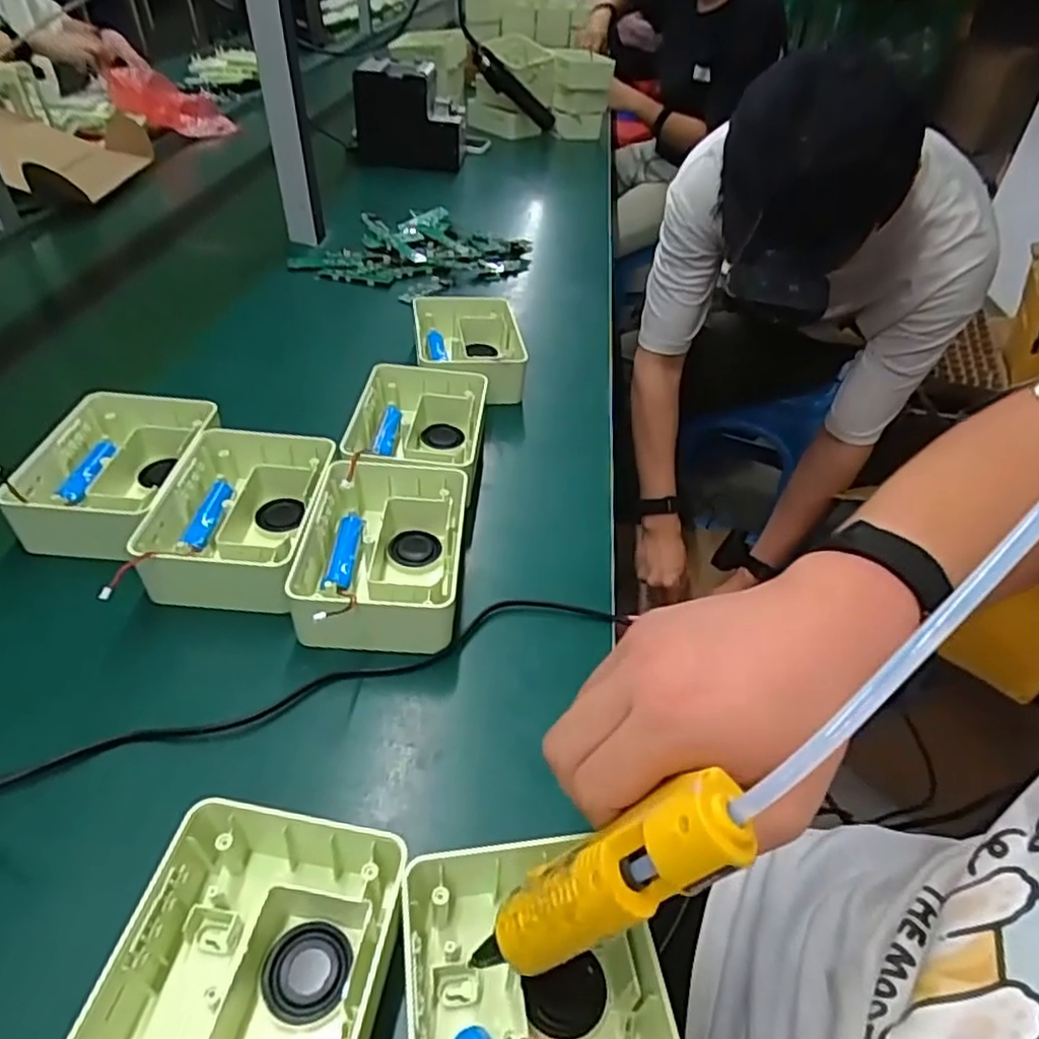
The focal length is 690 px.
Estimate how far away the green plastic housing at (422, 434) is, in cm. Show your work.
Opposite edges: (356, 405), (481, 437)
Physical size ≈ 11.2 cm
Size in the image = √((481 − 356)² + (437 − 405)²) = 129 px
Distance = focal length × physical size ÷ size in the image = 690 × 11.2 ÷ 129 = 59.9 cm
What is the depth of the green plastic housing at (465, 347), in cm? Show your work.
Opposite edges: (415, 350), (526, 350)
Physical size ≈ 11.4 cm
Size in the image = 526 − 415 = 111 px
Distance = focal length × physical size ÷ size in the image = 690 × 11.4 ÷ 111 = 70.9 cm
